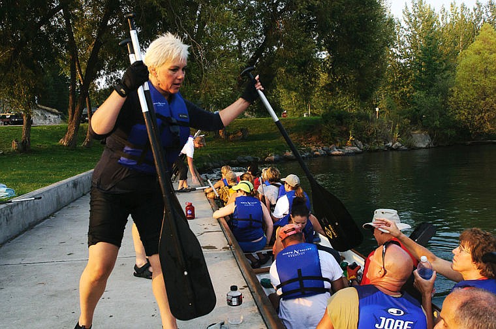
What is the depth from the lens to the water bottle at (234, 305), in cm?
420.3
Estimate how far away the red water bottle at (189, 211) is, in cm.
863.3
